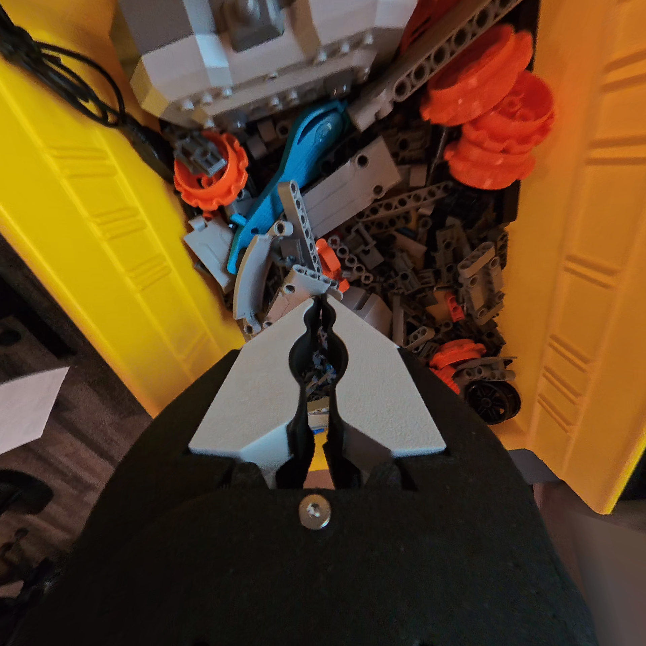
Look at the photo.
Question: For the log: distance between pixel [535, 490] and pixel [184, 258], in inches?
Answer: 19.5

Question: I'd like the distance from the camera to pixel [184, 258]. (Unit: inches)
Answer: 6.0

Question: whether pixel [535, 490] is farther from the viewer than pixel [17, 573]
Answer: no

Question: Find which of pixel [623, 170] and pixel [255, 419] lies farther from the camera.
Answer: pixel [623, 170]

